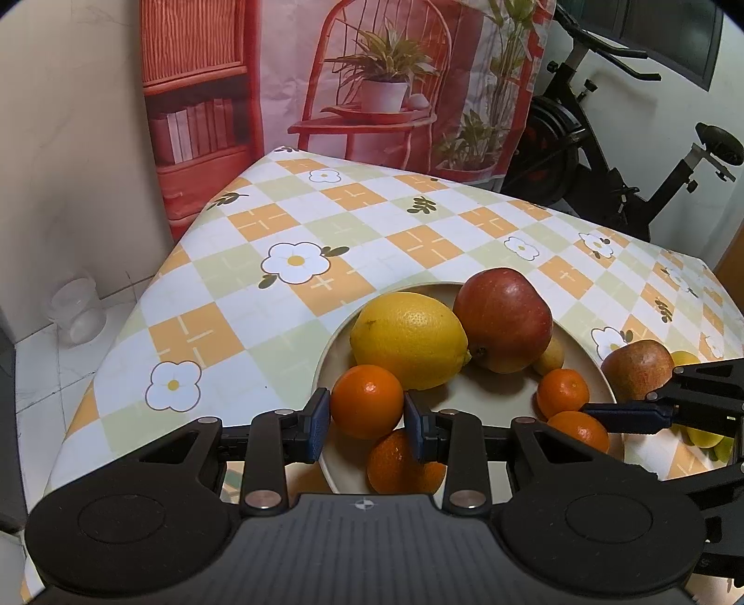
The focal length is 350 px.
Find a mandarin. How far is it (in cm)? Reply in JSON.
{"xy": [368, 401], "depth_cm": 13.5}
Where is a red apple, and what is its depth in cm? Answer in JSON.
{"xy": [505, 321], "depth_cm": 18.5}
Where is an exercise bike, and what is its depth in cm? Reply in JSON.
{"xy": [594, 147], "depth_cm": 98.0}
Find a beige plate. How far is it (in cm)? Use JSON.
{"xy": [493, 400], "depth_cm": 20.1}
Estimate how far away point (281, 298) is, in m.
0.25
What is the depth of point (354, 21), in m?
0.52
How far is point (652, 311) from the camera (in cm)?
30.4
